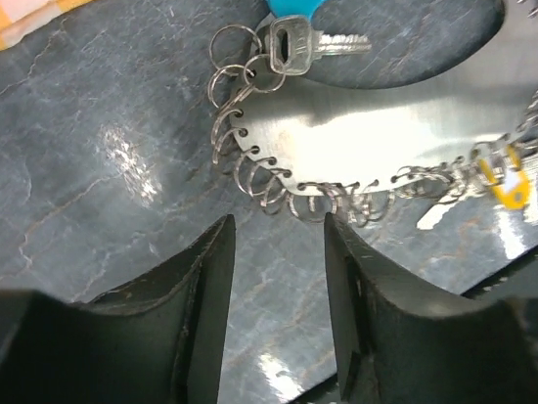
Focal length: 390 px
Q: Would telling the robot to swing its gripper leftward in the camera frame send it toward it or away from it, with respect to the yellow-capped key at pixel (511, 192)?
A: away from it
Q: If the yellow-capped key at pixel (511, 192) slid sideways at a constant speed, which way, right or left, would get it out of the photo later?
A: left
